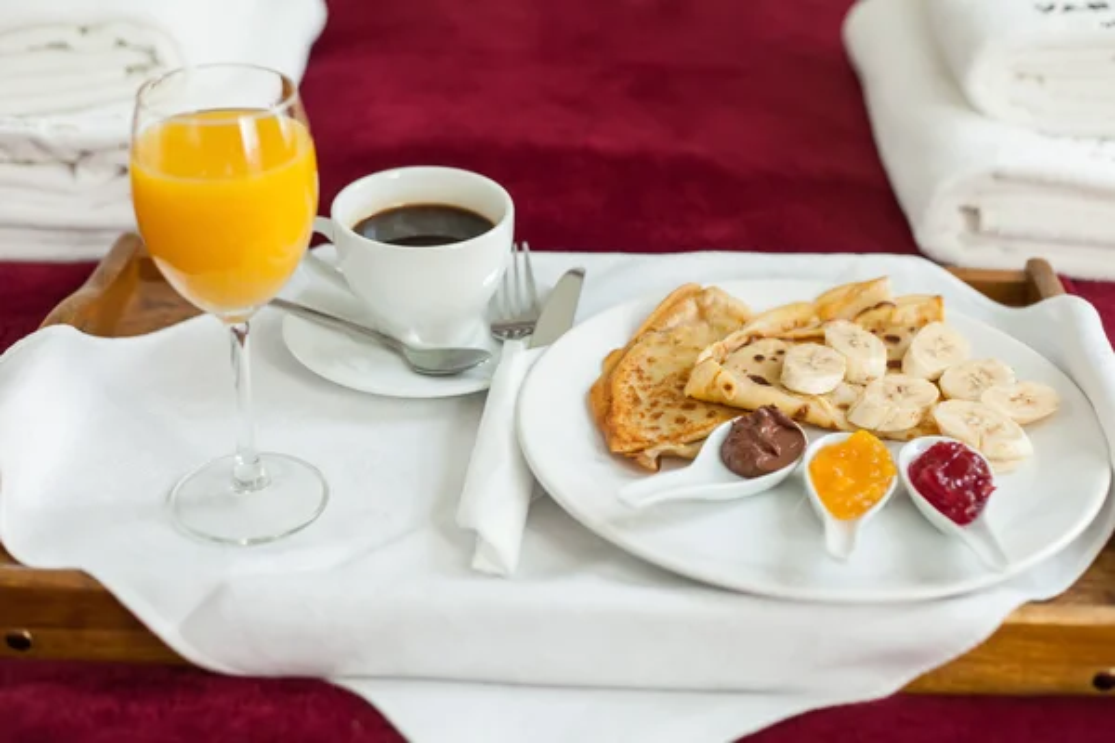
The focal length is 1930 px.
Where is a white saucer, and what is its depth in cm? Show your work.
Pixel: (367, 353)
Endpoints: (288, 314), (482, 391)
Size in pixels = √((482 − 288)² + (391 − 314)²) = 209 px
Actual size ≈ 10.6 cm
Distance from the camera = focal length × actual size ÷ size in pixels = 1930 × 10.6 ÷ 209 = 97.9 cm
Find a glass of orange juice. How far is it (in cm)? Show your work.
Pixel: (231, 260)
Endpoints: (216, 67), (253, 543)
Size in pixels = √((253 − 216)² + (543 − 67)²) = 477 px
Actual size ≈ 21.2 cm
Distance from the camera = focal length × actual size ÷ size in pixels = 1930 × 21.2 ÷ 477 = 85.8 cm
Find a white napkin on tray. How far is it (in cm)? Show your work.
Pixel: (498, 469)
Endpoints: (489, 573), (511, 340)
Size in pixels = √((511 − 489)² + (573 − 340)²) = 234 px
Actual size ≈ 10.5 cm
Distance from the camera = focal length × actual size ÷ size in pixels = 1930 × 10.5 ÷ 234 = 86.6 cm
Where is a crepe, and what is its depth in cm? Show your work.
Pixel: (798, 324)
Endpoints: (684, 391), (943, 312)
Size in pixels = √((943 − 684)² + (391 − 312)²) = 271 px
Actual size ≈ 13.4 cm
Distance from the camera = focal length × actual size ÷ size in pixels = 1930 × 13.4 ÷ 271 = 95.4 cm
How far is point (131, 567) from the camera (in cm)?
84.8
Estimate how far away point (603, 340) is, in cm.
97.1
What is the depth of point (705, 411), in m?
0.915
